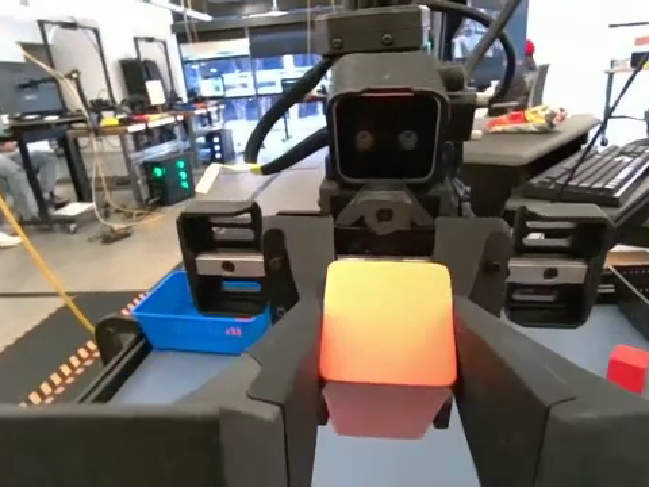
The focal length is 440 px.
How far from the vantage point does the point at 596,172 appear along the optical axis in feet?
2.60

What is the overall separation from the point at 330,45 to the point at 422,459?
1.038ft

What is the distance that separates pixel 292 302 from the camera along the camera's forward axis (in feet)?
0.64

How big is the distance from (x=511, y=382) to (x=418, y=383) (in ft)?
0.09

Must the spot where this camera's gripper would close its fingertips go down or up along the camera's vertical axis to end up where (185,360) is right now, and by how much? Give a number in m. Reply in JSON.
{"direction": "down", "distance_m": 0.116}

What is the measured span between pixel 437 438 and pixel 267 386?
35.6 centimetres

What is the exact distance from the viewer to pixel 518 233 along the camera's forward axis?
0.638 feet

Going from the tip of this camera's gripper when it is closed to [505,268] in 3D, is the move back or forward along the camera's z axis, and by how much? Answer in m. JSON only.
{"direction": "forward", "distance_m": 0.066}

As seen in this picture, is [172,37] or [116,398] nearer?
[116,398]

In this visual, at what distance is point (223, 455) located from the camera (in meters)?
0.04

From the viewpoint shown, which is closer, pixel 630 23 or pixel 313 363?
pixel 313 363

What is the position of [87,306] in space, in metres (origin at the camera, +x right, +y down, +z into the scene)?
(-1.402, 0.373, 2.630)

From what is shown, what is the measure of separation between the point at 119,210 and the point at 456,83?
4.71 metres

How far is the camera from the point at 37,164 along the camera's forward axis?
4.05 meters

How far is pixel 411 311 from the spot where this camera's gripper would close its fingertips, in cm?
1.2

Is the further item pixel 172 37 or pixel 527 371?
pixel 172 37

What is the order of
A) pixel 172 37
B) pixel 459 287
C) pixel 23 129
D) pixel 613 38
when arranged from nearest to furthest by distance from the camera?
pixel 459 287 < pixel 23 129 < pixel 613 38 < pixel 172 37

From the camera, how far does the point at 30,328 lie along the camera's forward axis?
7.945ft

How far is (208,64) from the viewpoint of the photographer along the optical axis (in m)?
5.36

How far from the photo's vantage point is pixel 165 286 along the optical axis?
0.57m

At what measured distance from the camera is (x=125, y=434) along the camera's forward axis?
1.39 inches

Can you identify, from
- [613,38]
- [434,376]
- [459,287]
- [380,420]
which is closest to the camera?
[434,376]

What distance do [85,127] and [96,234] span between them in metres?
1.11

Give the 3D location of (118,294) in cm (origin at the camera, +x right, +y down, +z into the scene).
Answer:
(-127.4, 31.5, 274.8)

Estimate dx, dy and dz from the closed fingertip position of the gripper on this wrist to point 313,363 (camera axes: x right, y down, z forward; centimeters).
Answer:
(-1.7, 0.3, -2.3)

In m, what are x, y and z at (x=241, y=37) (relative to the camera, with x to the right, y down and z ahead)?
(-0.995, -2.481, 5.309)
